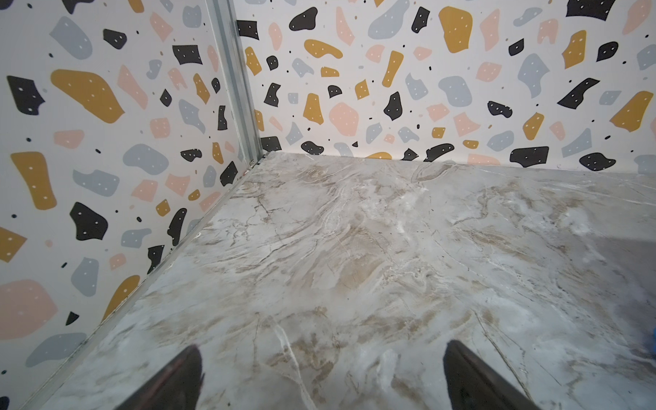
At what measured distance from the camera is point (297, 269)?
26.7 cm

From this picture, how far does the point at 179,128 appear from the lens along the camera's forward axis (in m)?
0.37

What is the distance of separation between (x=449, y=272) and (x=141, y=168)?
1.283ft

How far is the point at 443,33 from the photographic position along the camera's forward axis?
38.9 centimetres

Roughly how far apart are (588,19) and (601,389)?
424mm

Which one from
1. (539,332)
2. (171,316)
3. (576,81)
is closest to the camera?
(539,332)

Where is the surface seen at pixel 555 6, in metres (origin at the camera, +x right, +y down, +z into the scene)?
(0.303, -0.246, 0.351)

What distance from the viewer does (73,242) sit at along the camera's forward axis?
0.25 metres

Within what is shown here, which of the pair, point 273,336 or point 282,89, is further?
point 282,89

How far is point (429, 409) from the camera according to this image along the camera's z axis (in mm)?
164

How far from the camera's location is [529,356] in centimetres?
18.9

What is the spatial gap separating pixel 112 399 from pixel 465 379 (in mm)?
246

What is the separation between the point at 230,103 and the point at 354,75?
0.24m

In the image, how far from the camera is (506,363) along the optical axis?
0.18 m

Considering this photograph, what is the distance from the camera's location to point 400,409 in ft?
0.54

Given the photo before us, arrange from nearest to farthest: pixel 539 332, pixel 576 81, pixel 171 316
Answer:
1. pixel 539 332
2. pixel 171 316
3. pixel 576 81

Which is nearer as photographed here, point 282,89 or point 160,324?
point 160,324

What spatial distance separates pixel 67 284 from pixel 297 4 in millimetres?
463

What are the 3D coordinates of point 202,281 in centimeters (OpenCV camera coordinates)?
(-13.7, 7.8, 25.9)

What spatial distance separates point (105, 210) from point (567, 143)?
26.88 inches

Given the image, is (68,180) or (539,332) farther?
(68,180)

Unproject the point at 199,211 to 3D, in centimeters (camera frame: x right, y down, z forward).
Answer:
(-22.3, 1.3, 41.9)

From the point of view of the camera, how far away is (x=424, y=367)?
0.18m
